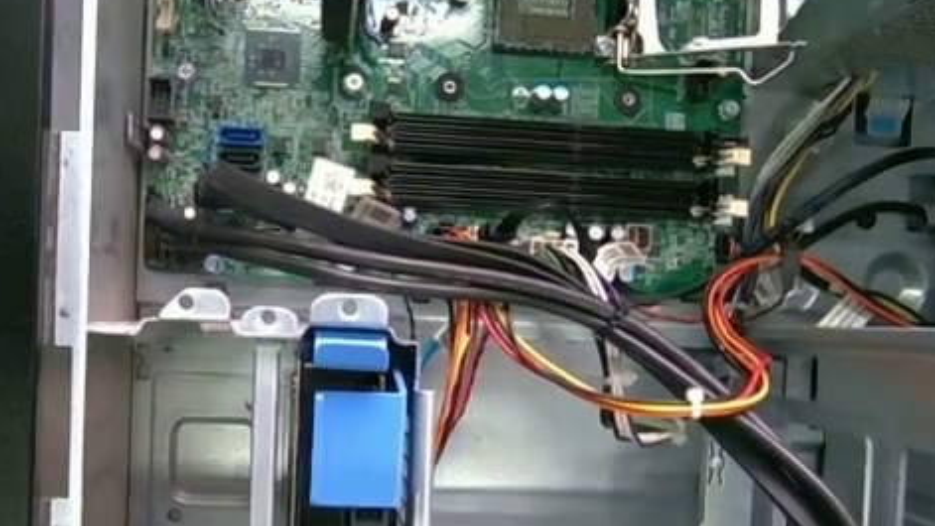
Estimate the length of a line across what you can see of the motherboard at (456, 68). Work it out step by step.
True span ≈ 24.2 cm
Edges: (146, 57), (738, 78)
Span in pixels = √((738 - 146)² + (78 - 57)²) = 592 px
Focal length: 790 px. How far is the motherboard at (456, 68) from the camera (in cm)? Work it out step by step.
Distance from the camera = focal length × true span / span in pixels = 790 × 24.2 / 592 = 32.3 cm
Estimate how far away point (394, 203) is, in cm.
31.1
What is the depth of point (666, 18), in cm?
32.2
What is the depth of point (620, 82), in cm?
32.3
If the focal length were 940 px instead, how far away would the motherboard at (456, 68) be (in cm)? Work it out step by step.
Distance from the camera = focal length × true span / span in pixels = 940 × 24.2 / 592 = 38.4 cm
